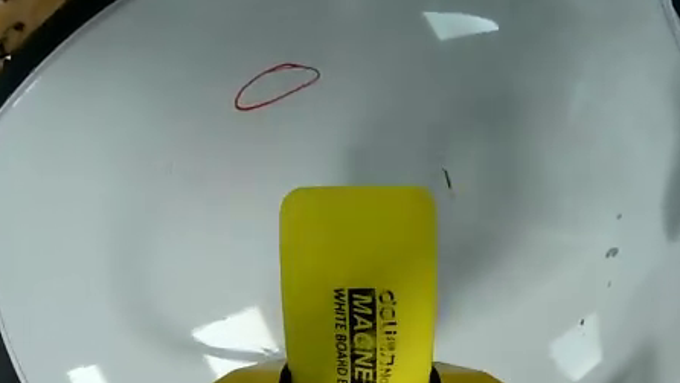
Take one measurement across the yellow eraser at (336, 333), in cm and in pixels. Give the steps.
Real size ≈ 4.4 cm
Edges: (285, 333), (432, 333)
Size in the image = 432 − 285 = 147 px
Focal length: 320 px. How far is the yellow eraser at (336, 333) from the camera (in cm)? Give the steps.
Distance from the camera = focal length × real size / size in the image = 320 × 4.4 / 147 = 9.6 cm
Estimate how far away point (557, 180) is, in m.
0.180
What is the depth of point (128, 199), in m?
0.166
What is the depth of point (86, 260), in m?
0.165
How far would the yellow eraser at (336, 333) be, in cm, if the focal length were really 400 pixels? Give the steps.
Distance from the camera = focal length × real size / size in the image = 400 × 4.4 / 147 = 12.0 cm
